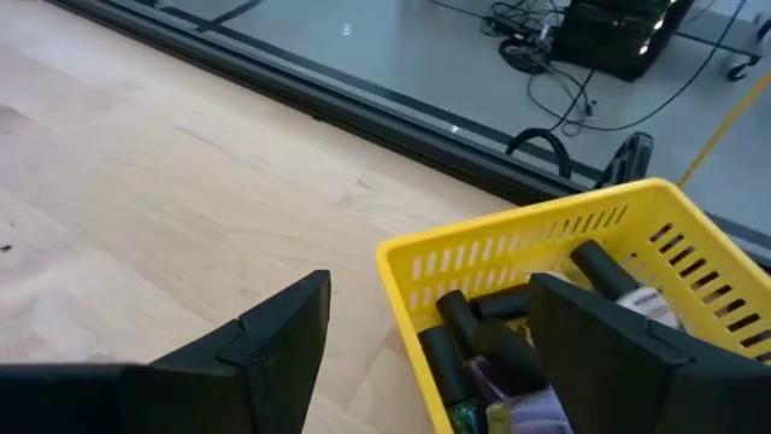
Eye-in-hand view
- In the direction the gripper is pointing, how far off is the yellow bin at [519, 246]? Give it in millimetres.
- 74 millimetres
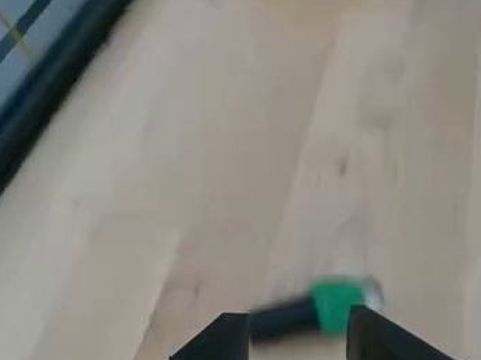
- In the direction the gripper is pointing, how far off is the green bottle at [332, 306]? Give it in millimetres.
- 78 millimetres
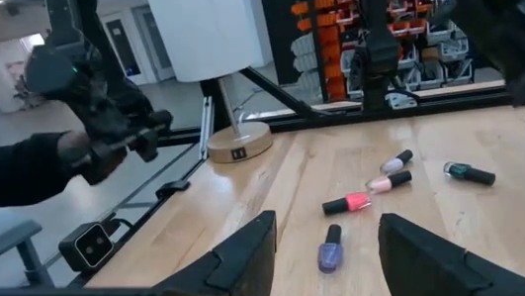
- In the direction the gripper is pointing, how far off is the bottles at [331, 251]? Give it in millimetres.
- 184 millimetres
